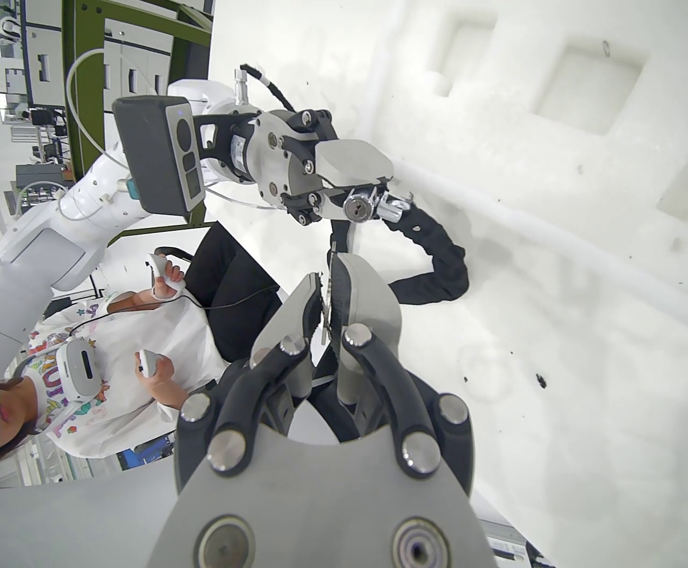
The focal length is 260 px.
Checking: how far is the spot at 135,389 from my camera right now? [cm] 64.6 centimetres
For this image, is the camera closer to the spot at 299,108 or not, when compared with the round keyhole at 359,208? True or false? False
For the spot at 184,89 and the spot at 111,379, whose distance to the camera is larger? The spot at 111,379
